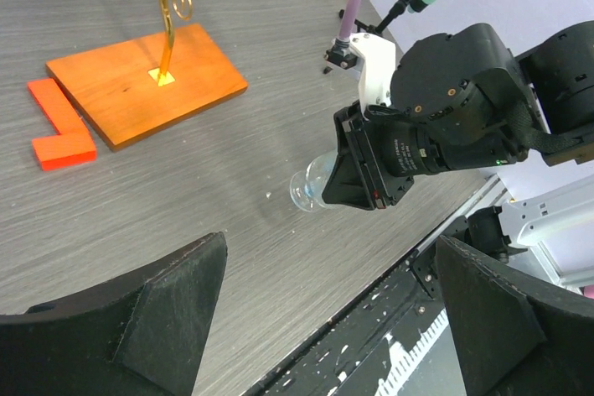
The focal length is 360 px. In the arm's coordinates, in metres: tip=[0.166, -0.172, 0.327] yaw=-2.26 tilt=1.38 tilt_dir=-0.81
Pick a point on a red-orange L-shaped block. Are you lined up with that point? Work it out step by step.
Red-orange L-shaped block: at (68, 148)
Spot straight below the gripper: (180, 326)
Offset right in the image ≈ -0.147 m
Offset up in the image ≈ 0.165 m
Image right, in the arm's axes = (cos(yaw), sin(yaw)) = (cos(-2.26), sin(-2.26)) = (-0.636, -0.772)
Image up, in the arm's axes = (-sin(yaw), cos(yaw)) = (0.772, -0.636)
Move = offset right × image right + offset up × image up = -0.147 × (-0.636, -0.772) + 0.165 × (0.772, -0.636) = (0.221, 0.009) m
Goal = tip + move = (0.166, -0.172) + (0.221, 0.009) = (0.387, -0.163) m
Distance to move = √(0.221² + 0.009²) = 0.221 m
Lined up (within 0.02 m)? 0.221 ≥ 0.02, so no
